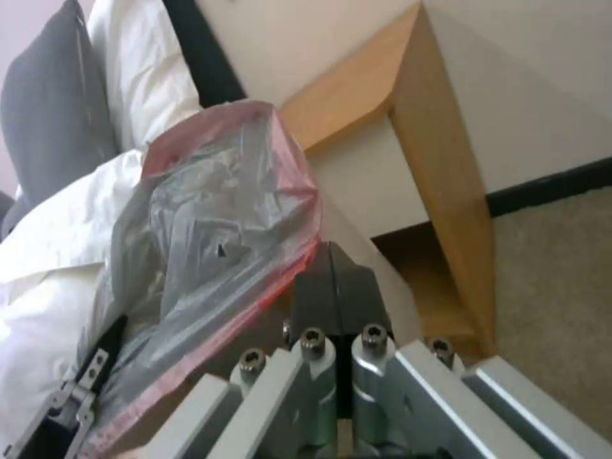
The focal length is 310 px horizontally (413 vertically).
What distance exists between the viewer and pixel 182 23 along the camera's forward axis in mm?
779

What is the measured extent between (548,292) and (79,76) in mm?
1014

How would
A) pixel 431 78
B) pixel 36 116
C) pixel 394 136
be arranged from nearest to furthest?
pixel 394 136, pixel 431 78, pixel 36 116

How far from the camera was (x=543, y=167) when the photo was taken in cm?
67.8

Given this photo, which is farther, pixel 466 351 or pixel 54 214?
pixel 466 351

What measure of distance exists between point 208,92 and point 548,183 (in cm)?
83.8

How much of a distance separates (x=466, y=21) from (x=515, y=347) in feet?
1.571

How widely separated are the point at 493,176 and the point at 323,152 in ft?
1.636

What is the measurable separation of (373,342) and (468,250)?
55.0 centimetres

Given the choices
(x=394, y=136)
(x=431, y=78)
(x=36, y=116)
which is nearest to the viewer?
(x=394, y=136)

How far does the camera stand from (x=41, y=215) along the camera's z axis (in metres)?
0.486

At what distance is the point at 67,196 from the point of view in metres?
0.464

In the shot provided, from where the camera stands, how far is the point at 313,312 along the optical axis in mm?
105

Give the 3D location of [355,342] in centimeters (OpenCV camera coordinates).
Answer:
(1.4, 2.5, 9.2)

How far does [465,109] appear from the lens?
0.681 m

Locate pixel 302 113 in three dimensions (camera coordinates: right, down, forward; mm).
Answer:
(-8, -176, 625)

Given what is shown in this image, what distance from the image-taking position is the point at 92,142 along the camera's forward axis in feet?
2.173

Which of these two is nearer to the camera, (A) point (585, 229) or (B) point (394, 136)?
(B) point (394, 136)

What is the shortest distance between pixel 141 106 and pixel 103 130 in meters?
0.094

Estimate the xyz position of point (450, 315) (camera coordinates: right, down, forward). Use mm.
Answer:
(282, 125, 607)

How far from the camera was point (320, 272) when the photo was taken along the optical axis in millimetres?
126

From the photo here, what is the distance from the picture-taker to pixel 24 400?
0.412m
